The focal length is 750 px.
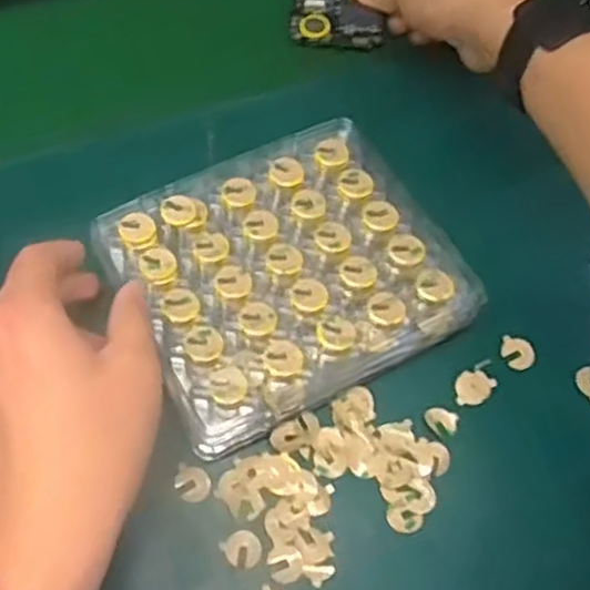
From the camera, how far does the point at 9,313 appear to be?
30.7 centimetres

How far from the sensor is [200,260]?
0.408 meters

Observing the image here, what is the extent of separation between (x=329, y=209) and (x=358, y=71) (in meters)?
0.166

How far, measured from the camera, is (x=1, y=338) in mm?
302

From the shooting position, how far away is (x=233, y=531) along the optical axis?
1.248 ft

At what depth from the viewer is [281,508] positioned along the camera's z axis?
0.388 meters

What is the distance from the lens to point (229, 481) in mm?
391

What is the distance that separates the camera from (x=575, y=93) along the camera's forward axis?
399mm

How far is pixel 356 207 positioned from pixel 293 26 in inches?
6.98

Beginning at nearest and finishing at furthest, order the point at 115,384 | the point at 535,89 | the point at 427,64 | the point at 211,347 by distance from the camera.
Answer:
the point at 115,384 → the point at 211,347 → the point at 535,89 → the point at 427,64

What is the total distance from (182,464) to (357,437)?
0.094 meters

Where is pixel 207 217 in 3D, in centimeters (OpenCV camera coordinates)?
(-4.9, -4.4, 42.1)

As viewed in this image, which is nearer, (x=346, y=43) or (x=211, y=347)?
(x=211, y=347)

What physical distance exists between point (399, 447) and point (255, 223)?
0.145 metres

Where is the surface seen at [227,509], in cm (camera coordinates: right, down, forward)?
(-3.5, 10.9, 38.4)

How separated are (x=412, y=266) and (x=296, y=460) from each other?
4.83 inches

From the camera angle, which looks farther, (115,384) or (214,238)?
(214,238)

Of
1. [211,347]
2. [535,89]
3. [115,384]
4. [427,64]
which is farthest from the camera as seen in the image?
[427,64]

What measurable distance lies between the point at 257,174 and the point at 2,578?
259 mm

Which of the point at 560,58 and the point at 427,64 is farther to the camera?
the point at 427,64

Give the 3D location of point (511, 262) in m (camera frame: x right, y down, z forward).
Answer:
(0.143, -0.022, 0.517)

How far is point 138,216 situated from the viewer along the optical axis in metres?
0.410

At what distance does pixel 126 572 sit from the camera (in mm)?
366
